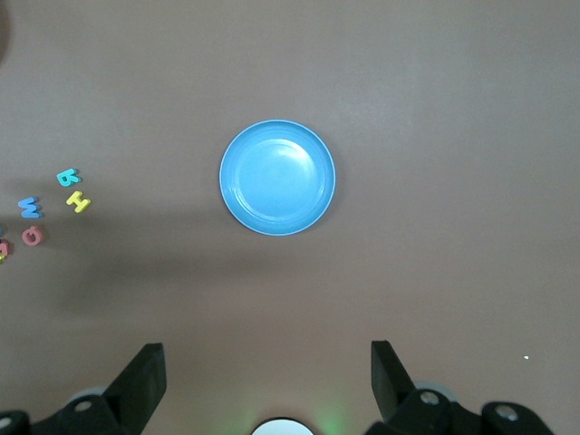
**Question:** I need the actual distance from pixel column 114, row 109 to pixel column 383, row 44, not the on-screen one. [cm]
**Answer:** 46.9 cm

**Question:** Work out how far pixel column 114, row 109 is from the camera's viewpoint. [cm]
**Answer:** 60.4 cm

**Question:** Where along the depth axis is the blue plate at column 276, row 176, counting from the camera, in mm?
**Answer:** 614 mm

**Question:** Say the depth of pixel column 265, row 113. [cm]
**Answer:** 59.8 cm

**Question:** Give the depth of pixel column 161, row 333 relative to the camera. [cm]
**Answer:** 67.8 cm

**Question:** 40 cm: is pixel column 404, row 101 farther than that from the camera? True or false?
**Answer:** true

